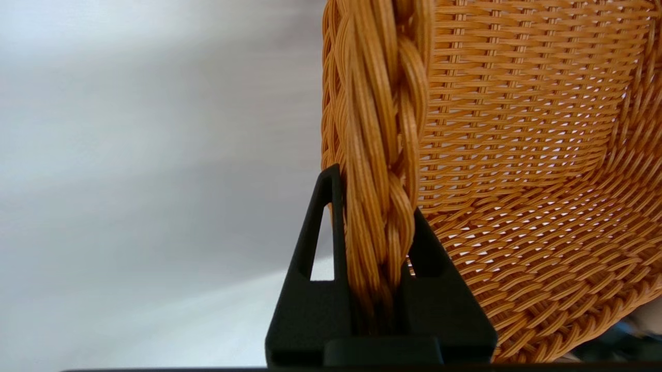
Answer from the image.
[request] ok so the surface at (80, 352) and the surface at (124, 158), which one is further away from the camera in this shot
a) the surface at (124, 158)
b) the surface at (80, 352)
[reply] b
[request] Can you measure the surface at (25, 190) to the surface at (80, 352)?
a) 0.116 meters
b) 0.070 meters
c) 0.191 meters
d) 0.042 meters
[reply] a
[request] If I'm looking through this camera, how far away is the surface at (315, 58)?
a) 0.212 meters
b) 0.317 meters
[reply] a
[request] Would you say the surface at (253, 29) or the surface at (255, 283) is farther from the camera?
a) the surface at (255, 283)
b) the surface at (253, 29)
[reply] a
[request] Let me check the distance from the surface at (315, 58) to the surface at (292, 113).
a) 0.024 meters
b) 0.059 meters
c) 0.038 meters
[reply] c
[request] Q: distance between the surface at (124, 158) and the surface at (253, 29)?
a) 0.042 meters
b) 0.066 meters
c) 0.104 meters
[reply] c
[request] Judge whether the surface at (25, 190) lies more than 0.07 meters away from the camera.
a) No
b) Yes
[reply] b
